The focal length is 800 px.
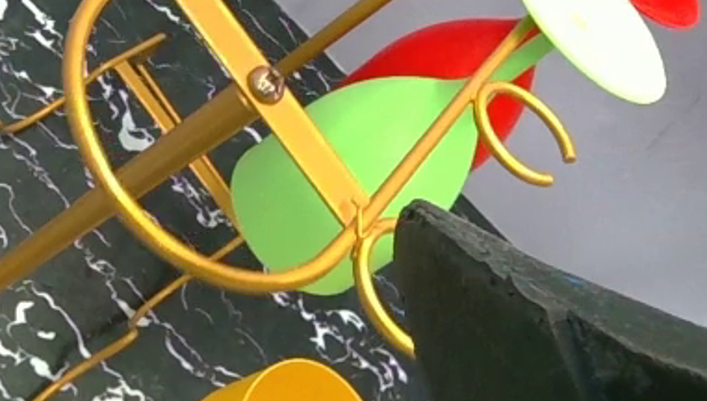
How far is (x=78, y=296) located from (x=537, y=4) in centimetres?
34.0

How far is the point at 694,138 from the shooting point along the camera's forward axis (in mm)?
712

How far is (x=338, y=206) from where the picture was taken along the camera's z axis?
0.190 meters

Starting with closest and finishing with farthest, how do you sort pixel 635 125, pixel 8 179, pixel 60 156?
pixel 8 179
pixel 60 156
pixel 635 125

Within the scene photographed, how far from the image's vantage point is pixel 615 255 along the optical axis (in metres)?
0.818

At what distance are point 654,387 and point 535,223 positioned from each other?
2.480 ft

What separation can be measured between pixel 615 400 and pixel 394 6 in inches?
25.70

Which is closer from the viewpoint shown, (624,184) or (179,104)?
(179,104)

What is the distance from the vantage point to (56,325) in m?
0.475

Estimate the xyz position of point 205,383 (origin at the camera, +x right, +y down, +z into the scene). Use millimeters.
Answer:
(-100, 121, 538)

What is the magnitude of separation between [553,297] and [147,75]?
1.744ft

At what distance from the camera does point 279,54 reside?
2.362 ft

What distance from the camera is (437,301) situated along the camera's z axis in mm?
135

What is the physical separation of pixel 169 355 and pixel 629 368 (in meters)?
0.472

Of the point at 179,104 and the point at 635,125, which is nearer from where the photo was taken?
the point at 179,104

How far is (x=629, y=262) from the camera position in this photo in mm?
818

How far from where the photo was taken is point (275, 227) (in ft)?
1.195

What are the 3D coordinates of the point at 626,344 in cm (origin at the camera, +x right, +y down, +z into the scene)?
(2.6, 1.4, 8.9)

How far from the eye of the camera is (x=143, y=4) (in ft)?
2.047

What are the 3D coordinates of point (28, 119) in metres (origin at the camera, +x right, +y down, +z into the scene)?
(-0.217, -0.053, 0.508)

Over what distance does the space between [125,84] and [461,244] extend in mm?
500

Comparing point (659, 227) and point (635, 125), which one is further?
point (659, 227)

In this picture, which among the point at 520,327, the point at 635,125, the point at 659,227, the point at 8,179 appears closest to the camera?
the point at 520,327
